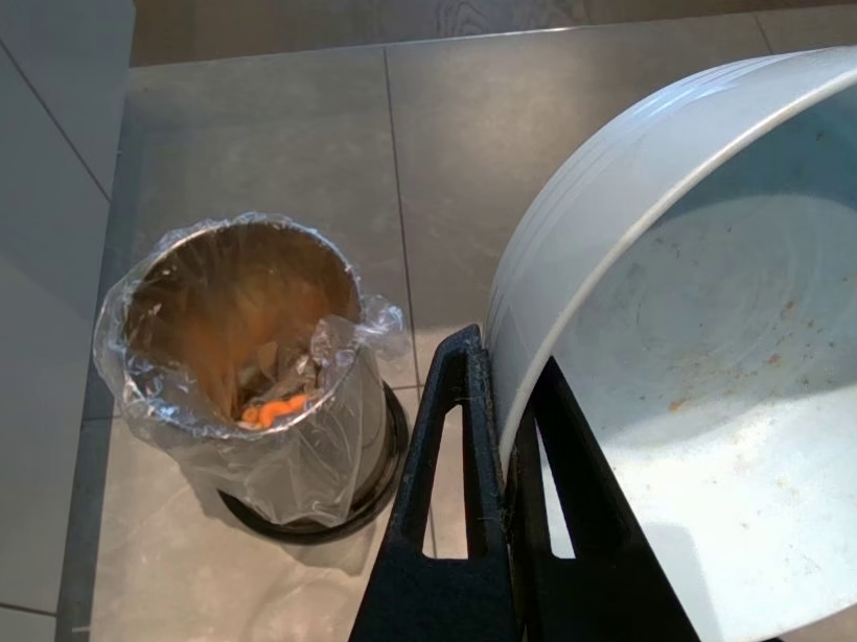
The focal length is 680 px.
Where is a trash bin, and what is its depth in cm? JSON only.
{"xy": [244, 335], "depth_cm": 68.2}
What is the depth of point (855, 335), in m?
0.19
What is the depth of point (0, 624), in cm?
54.1
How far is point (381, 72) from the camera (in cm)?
104.0
